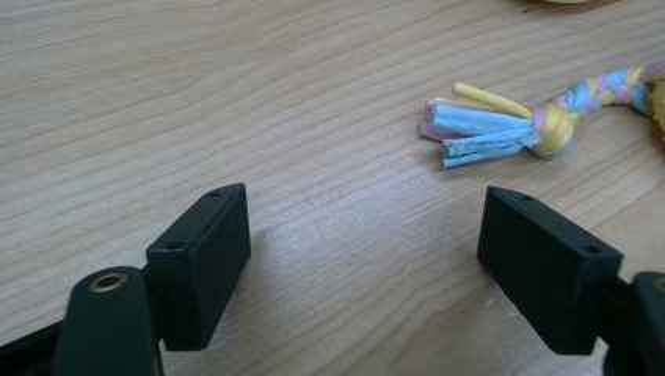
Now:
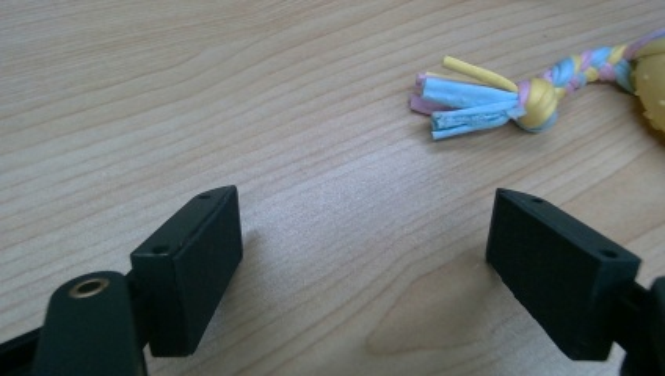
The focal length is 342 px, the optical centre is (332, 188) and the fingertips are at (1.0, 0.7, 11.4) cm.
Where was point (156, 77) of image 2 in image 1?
[159, 103]
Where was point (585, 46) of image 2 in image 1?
[598, 67]
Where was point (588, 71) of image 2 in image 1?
[604, 94]
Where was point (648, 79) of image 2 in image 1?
out of view
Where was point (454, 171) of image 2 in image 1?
[466, 200]
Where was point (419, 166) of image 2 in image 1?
[429, 195]
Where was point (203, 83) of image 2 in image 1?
[206, 109]
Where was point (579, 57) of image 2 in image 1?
[594, 80]
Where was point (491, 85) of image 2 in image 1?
[504, 111]
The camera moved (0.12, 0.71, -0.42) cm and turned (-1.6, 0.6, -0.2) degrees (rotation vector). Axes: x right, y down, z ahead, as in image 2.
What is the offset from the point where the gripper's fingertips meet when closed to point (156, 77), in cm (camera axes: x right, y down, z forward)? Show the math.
Match in image 1: (159, 103)
Lens distortion: small
Corrected for the turn = (159, 103) rotated by (1.6, -0.6, 0.2) degrees = (153, 92)
Parallax in y = 92 - 77 = 15 px
Pixels from centre = 92 - 188 = -96 px
Depth = (focal length * move down - pixels from centre * move ahead) / parallax = (342 * 0.71 - (-96) * (-0.42)) / 15 = (242.82 - 40.32) / 15 = 202.5 / 15 = 13.5 cm
Right of the camera = (x - centre x) * depth / focal length = (156 - 332) * 13.5 / 342 = -6.9 cm
Down from the camera = (y - centre y) * depth / focal length = (77 - 188) * 13.5 / 342 = -4.4 cm
From the fingertips = (right, down, depth) - fingertips = (-6.9, -4.4, 13.5) - (1.0, 0.7, 11.4) = (-7.9, -5.1, 2.1) cm
Between the fingers? no
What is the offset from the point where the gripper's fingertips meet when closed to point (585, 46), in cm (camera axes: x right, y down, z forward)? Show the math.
Match in image 1: (598, 67)
Lens distortion: small
Corrected for the turn = (598, 67) rotated by (1.6, -0.6, 0.2) degrees = (595, 58)
Parallax in y = 58 - 46 = 12 px
Pixels from centre = 58 - 188 = -130 px
Depth = (focal length * move down - pixels from centre * move ahead) / parallax = (342 * 0.71 - (-130) * (-0.42)) / 12 = (242.82 - 54.6) / 12 = 188.22 / 12 = 15.7 cm
Right of the camera ~ 11.8 cm
Down from the camera ~ -6.6 cm
From the fingertips = (right, down, depth) - fingertips = (11.8, -6.6, 15.7) - (1.0, 0.7, 11.4) = (10.8, -7.3, 4.3) cm
Between the fingers? no
